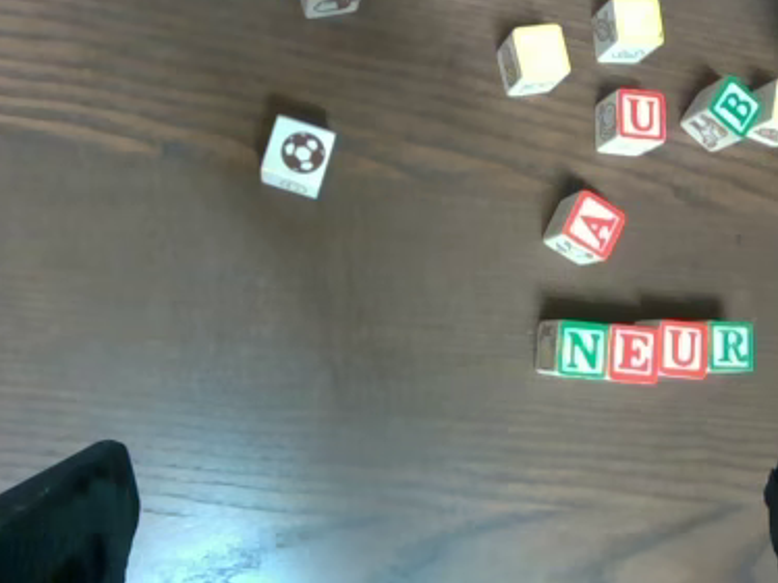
- would the patterned cube seen at [633, 108] be more than 10 centimetres across
Format: JSON
- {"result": false}
- What's the depth to the patterned cube seen at [633, 108]? I need it in centimetres. Format: JSON
- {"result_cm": 38.7}
